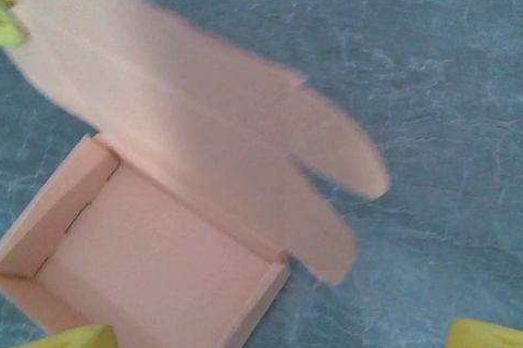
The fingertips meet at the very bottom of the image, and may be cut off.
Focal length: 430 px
The forward offset of the paper box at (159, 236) from the gripper's fingertips along the gripper's axis is 0.172 metres.
Relative to the gripper, the paper box is on the left.
